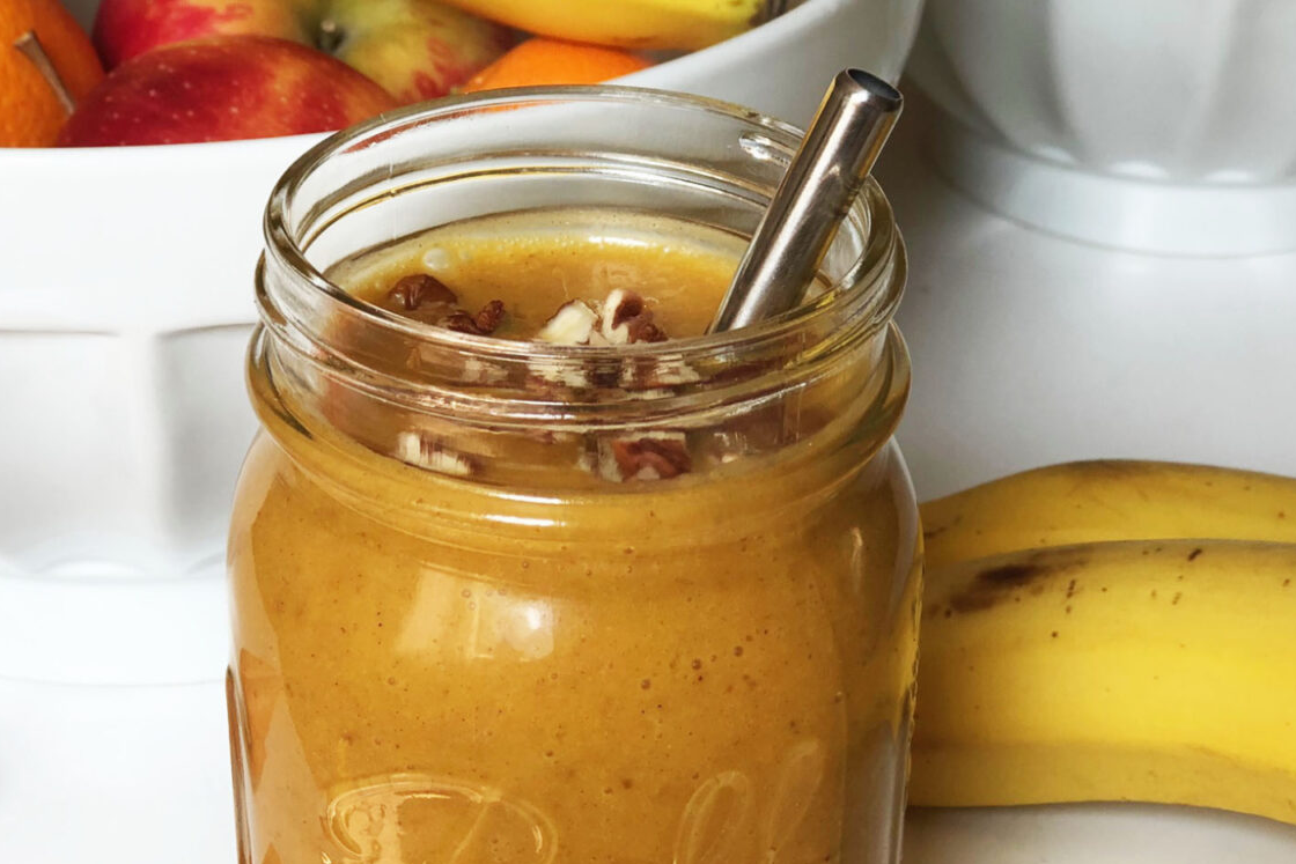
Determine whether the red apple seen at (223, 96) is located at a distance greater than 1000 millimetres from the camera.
Nope
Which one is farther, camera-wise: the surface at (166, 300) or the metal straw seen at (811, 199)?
The surface at (166, 300)
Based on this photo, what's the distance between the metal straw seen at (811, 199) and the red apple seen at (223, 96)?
Approximately 126 millimetres
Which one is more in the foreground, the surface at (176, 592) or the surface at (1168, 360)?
The surface at (176, 592)
